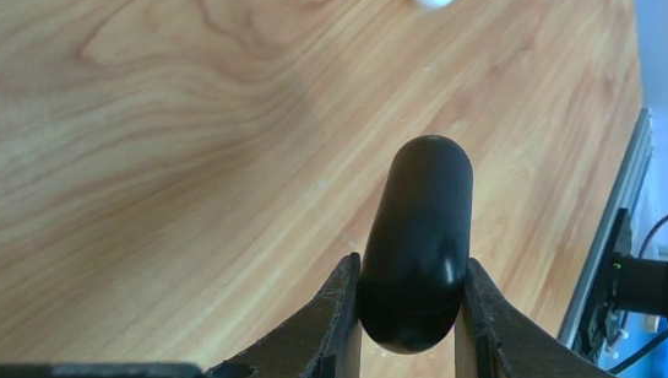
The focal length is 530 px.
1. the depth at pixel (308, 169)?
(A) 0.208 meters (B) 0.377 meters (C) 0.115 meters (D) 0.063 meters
A
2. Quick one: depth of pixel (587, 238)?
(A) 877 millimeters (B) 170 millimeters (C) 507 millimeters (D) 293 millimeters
C
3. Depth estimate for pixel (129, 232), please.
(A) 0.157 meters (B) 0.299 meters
A
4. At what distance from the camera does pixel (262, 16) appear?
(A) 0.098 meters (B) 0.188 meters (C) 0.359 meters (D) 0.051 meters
B
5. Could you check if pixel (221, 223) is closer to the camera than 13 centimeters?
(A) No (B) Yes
A
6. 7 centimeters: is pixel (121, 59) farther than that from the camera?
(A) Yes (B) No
A
